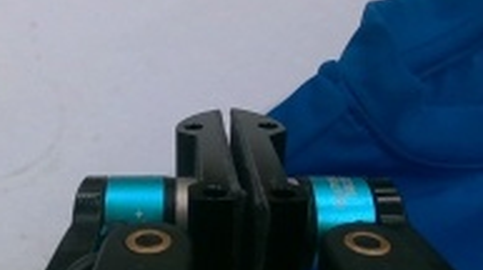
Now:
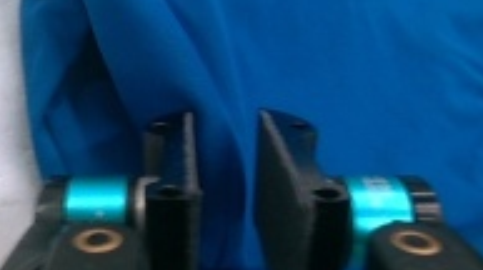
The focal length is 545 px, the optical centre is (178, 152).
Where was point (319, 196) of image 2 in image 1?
on the gripper
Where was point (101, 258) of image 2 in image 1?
on the gripper
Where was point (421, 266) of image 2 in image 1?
on the gripper
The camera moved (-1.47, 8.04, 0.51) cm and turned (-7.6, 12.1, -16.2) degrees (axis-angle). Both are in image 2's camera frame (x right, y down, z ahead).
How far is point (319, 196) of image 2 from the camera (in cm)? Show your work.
In image 1: it moves with the camera, so can't triangulate
Depth ≈ 7.9 cm
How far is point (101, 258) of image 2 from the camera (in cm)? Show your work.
In image 1: it moves with the camera, so can't triangulate
Depth ≈ 6.7 cm
